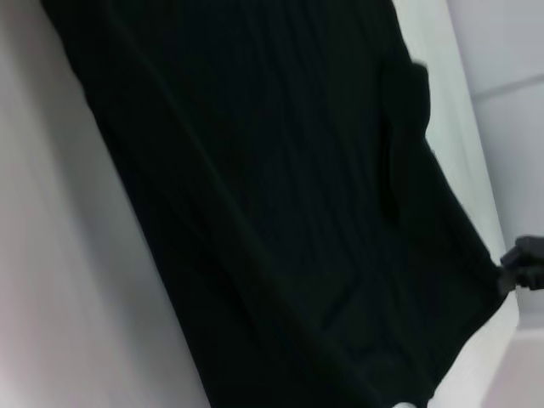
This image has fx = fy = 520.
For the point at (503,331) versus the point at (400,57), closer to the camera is the point at (400,57).
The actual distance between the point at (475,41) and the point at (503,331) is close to forty-six centimetres.
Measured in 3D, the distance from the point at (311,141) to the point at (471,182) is forty-five centimetres.
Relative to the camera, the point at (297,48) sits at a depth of thirty-seven centimetres.
